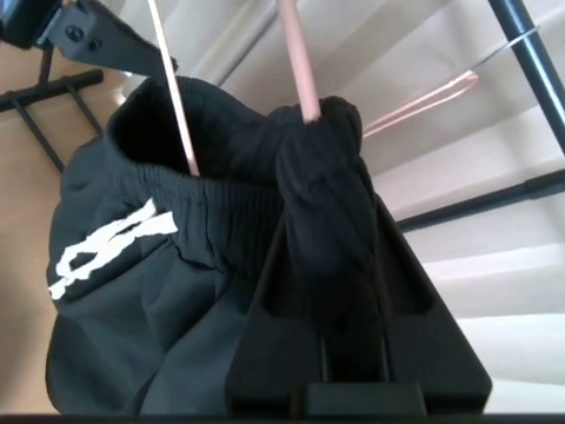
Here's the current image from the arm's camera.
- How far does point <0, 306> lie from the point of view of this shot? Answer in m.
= 1.012
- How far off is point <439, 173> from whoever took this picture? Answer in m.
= 0.690
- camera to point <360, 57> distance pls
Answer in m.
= 0.690
